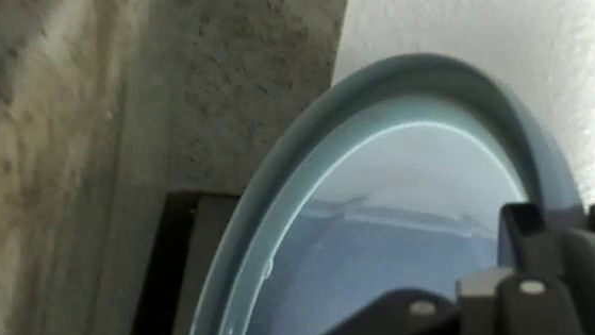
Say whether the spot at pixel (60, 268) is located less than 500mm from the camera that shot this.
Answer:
Yes.
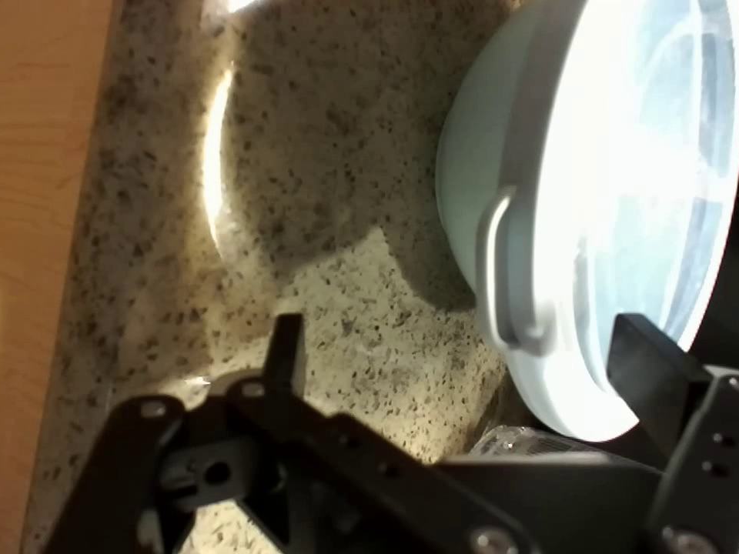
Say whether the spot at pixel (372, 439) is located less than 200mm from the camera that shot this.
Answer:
Yes.
